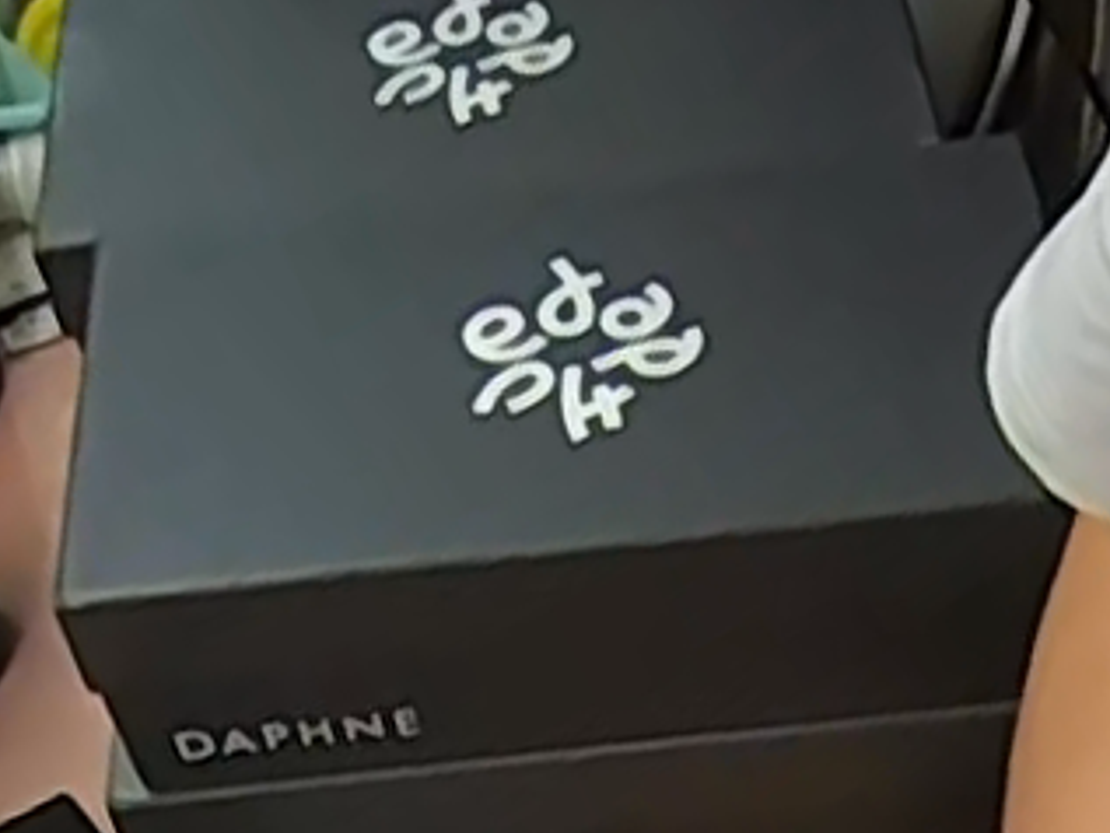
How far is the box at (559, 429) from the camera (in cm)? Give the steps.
Edges: (57, 609), (1048, 495)
Real size ≈ 31.3 cm
Size in the image = sqrt((1048 - 57)^2 + (609 - 495)^2) = 998 px
Focal length ≈ 2050 px
Depth = focal length * real size / size in the image = 2050 * 31.3 / 998 = 64.3 cm
